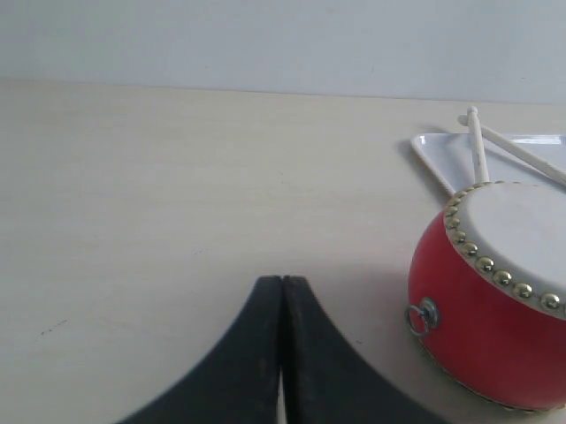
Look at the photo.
Can you tell how far the spot at column 489, row 168 is from the camera? Report lengths in m. A rough figure will do. Reply in plain English. 0.53 m, roughly.
State how much farther from the camera the spot at column 240, row 74 is than the spot at column 474, row 177. Report lengths in m. A rough figure will do. Reply in plain English. My estimate is 0.14 m.
From the camera's point of view, is the spot at column 132, row 234 more than 0.2 m away? yes
Can you tell how far the spot at column 382, row 76 is from the camera? Report lengths in m. A rough figure will do. Reply in plain English. 0.68 m.
Let me know the depth of the spot at column 363, row 363. Report lengths in m. A rough figure will do. Reply in plain English. 0.08 m from the camera.
